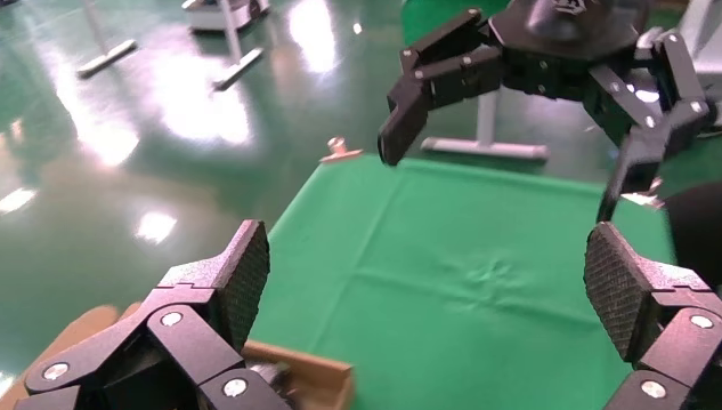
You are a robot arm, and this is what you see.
Input: Give me the depth of pixel (185,109). (Unit: meters)
Output: about 2.70 m
Input: Give me the depth of pixel (672,226). (Unit: meters)
Output: about 0.70 m
Input: Give me the depth of pixel (552,232). (Unit: meters)
Output: about 0.72 m
